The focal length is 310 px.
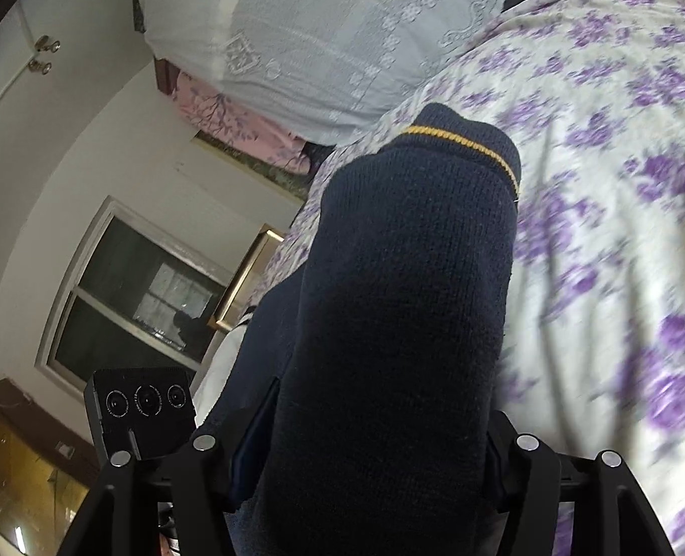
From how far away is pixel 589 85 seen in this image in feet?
0.486

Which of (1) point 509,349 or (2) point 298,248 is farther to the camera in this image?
(2) point 298,248

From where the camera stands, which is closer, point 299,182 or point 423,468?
point 423,468

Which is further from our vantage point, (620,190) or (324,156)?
(324,156)

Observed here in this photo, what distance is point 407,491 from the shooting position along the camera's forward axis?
57mm

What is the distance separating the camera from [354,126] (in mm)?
954

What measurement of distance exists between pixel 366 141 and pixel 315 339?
0.849 metres

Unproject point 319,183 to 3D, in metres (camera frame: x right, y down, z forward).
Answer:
(-0.086, -0.339, 1.067)

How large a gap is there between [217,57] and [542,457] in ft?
4.012

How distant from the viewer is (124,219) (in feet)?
5.073

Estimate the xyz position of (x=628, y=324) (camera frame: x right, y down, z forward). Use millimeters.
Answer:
(105, 15, 77)

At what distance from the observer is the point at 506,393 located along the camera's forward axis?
0.374 ft

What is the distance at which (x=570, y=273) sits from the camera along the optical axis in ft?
0.372

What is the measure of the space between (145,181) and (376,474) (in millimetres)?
1999

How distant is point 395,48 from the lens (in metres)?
0.594

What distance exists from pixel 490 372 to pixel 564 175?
14.3cm

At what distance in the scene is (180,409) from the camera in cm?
18.5
